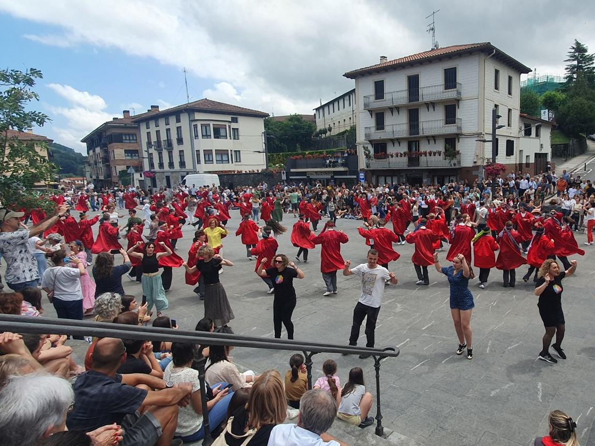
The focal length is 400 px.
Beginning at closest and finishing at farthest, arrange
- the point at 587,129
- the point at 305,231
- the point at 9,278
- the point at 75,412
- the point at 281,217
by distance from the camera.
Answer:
the point at 75,412 → the point at 9,278 → the point at 305,231 → the point at 281,217 → the point at 587,129

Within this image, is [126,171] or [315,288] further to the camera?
[126,171]

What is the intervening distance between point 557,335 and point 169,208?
1431 centimetres

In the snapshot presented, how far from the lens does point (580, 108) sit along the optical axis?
4093 cm

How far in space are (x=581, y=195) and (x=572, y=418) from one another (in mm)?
15035

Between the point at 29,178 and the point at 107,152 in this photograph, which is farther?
the point at 107,152

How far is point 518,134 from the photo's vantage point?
111ft

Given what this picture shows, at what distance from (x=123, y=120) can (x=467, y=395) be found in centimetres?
6586

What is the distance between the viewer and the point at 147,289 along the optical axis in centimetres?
770

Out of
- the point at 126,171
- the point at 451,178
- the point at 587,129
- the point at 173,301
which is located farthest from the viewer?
the point at 126,171

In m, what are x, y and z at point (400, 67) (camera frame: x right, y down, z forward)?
(8.45, -12.77, 32.96)

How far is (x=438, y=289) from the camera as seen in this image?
9550 millimetres

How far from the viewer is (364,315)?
6.35 metres

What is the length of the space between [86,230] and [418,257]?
10.1m

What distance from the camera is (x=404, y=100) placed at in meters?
33.1

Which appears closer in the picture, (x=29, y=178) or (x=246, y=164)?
(x=29, y=178)

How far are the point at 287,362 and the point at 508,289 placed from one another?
5.99 metres

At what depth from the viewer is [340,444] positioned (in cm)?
256

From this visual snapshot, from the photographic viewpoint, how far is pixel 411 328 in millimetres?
7302

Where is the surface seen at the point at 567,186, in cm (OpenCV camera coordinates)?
(1464, -200, 2171)

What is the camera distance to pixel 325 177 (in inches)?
1492

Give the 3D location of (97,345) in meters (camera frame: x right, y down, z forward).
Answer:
(-1.40, 0.86, 2.80)

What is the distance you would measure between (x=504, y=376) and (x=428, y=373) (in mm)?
1019
